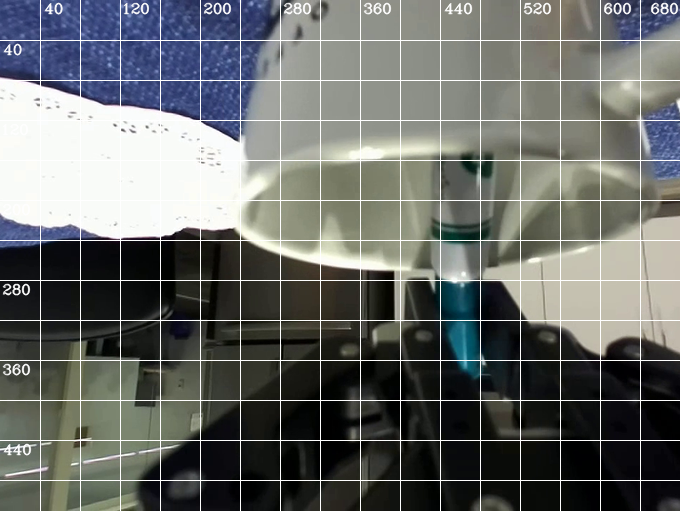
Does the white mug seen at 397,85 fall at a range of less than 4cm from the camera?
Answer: No.
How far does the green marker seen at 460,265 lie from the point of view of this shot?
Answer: ~14.1cm.
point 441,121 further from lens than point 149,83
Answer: No.
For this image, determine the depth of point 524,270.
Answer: ~279.1cm.
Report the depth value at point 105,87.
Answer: ~22.9cm.
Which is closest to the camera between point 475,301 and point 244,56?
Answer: Point 475,301.
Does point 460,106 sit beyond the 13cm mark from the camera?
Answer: No.
